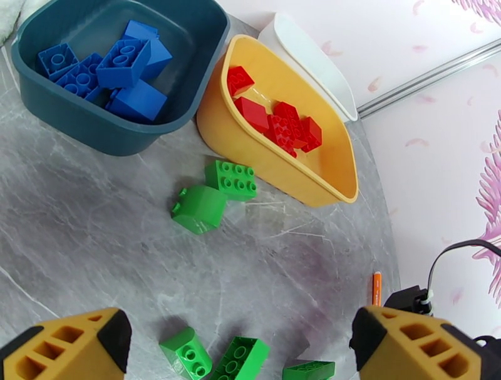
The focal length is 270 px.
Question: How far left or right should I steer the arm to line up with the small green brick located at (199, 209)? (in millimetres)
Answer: Looks like 36 millimetres to the left.

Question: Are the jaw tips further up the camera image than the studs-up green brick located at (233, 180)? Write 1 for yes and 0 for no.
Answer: 0.

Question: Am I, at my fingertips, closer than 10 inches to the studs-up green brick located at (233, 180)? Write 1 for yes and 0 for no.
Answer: 1

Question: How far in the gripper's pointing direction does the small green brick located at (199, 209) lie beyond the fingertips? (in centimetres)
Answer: Around 12.1 centimetres forward.

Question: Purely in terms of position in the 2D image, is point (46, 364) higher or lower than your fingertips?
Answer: In the 2D image, point (46, 364) appears lower than the fingertips.

